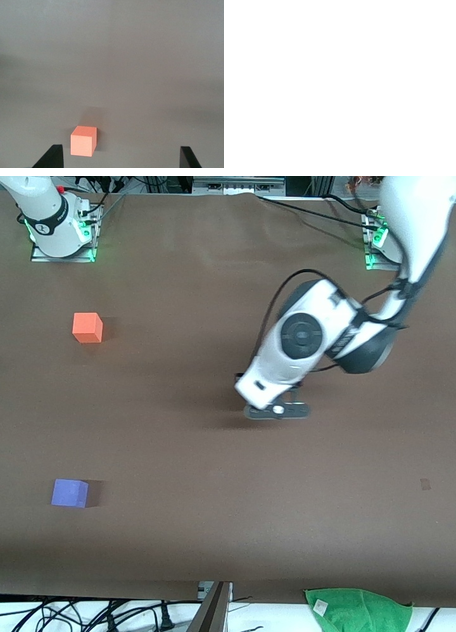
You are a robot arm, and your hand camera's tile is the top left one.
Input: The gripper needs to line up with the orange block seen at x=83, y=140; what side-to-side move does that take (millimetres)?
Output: 131 left
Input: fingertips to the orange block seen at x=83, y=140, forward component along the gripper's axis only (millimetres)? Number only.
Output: 370
